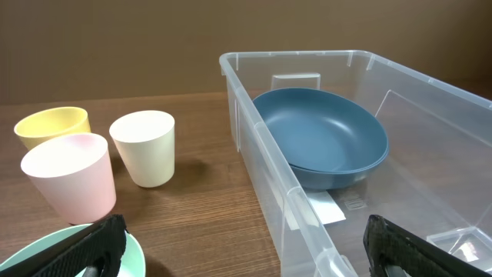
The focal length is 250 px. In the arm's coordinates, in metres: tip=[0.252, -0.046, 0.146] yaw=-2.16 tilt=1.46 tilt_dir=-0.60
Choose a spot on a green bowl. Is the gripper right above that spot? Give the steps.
Green bowl: at (134, 262)
Going straight down, the gripper lands: below the picture
Gap right in the picture ≈ -0.094 m
Gap up in the picture ≈ 0.063 m
Picture right, in the arm's axes = (cos(yaw), sin(yaw)) = (cos(-2.16), sin(-2.16)) = (-0.556, -0.831)
Picture up, in the arm's axes = (-sin(yaw), cos(yaw)) = (0.831, -0.556)
Move = gap right × picture right + gap up × picture up = -0.094 × (-0.556, -0.831) + 0.063 × (0.831, -0.556) = (0.105, 0.043) m
Goal = tip + move = (0.252, -0.046) + (0.105, 0.043) = (0.357, -0.003) m
Distance to move = √(0.105² + 0.043²) = 0.113 m
Lined up (within 0.02 m)? 0.113 ≥ 0.02, so no
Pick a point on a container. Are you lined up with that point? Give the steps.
Container: at (427, 188)
Going straight down, the gripper lands: below the picture
Gap right in the picture ≈ 0.258 m
Gap up in the picture ≈ 0.189 m
Picture right, in the arm's axes = (cos(yaw), sin(yaw)) = (cos(-2.16), sin(-2.16)) = (-0.556, -0.831)
Picture up, in the arm's axes = (-sin(yaw), cos(yaw)) = (0.831, -0.556)
Move = gap right × picture right + gap up × picture up = 0.258 × (-0.556, -0.831) + 0.189 × (0.831, -0.556) = (0.014, -0.319) m
Goal = tip + move = (0.252, -0.046) + (0.014, -0.319) = (0.266, -0.365) m
Distance to move = √(0.014² + (-0.319)²) = 0.319 m
Lined up (within 0.02 m)? 0.319 ≥ 0.02, so no
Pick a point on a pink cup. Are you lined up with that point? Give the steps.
Pink cup: at (65, 165)
Going straight down, the gripper lands: below the picture
Gap right in the picture ≈ -0.201 m
Gap up in the picture ≈ 0.159 m
Picture right, in the arm's axes = (cos(yaw), sin(yaw)) = (cos(-2.16), sin(-2.16)) = (-0.556, -0.831)
Picture up, in the arm's axes = (-sin(yaw), cos(yaw)) = (0.831, -0.556)
Move = gap right × picture right + gap up × picture up = -0.201 × (-0.556, -0.831) + 0.159 × (0.831, -0.556) = (0.244, 0.079) m
Goal = tip + move = (0.252, -0.046) + (0.244, 0.079) = (0.496, 0.033) m
Distance to move = √(0.244² + 0.079²) = 0.256 m
Lined up (within 0.02 m)? 0.256 ≥ 0.02, so no
